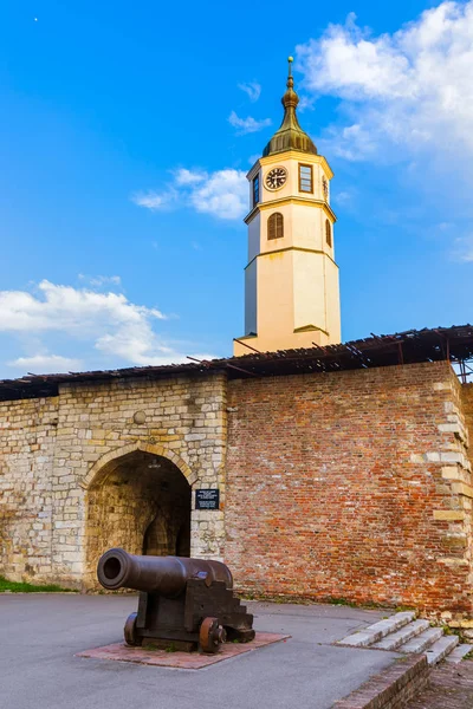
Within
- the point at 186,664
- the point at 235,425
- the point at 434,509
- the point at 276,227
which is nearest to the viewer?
the point at 186,664

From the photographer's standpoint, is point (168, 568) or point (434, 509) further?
point (434, 509)

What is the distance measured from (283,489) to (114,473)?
161 inches

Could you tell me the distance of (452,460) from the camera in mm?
10742

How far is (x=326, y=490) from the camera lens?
11.6m

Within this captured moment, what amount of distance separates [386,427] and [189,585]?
604cm

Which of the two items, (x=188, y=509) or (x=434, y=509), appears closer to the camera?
(x=434, y=509)

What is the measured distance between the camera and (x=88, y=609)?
33.8 feet

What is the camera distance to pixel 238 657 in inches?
247

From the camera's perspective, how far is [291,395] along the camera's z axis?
12.3 m

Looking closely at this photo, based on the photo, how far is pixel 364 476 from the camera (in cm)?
1134

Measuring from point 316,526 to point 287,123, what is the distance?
55.3ft

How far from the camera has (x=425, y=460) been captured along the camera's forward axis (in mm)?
10945

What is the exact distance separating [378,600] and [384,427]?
9.81 feet

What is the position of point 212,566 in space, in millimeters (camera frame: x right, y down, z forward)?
(-267, 2342, 6902)

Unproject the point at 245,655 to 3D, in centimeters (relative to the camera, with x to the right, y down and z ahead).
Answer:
(9, 308, 640)

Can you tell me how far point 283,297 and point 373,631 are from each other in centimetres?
1351

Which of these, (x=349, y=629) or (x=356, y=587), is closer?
(x=349, y=629)

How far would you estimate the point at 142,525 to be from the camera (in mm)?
15320

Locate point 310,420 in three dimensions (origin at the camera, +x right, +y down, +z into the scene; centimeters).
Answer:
(142, 126, 1205)

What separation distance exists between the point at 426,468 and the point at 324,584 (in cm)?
277

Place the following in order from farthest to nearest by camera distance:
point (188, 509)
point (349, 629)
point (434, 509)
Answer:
point (188, 509)
point (434, 509)
point (349, 629)

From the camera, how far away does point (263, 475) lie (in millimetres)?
12172
